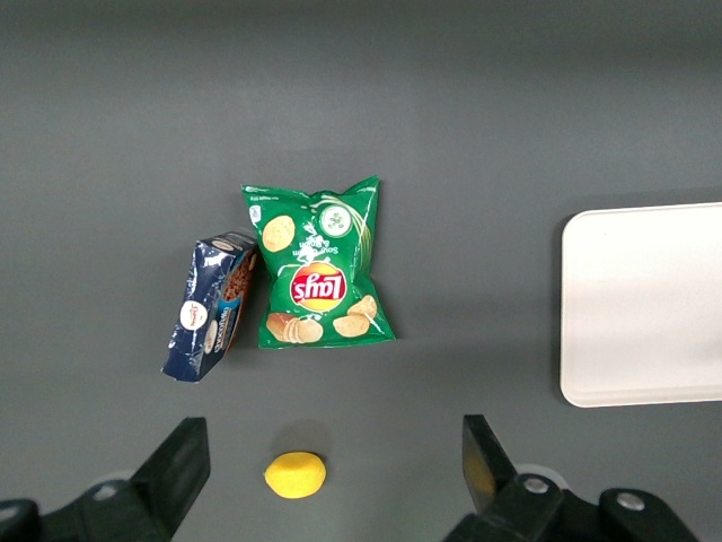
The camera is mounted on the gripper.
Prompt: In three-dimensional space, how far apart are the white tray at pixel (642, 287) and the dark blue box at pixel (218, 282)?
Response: roughly 510 millimetres

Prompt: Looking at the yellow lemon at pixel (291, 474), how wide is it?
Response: roughly 80 millimetres

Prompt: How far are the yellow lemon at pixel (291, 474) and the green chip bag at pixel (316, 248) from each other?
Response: roughly 296 millimetres

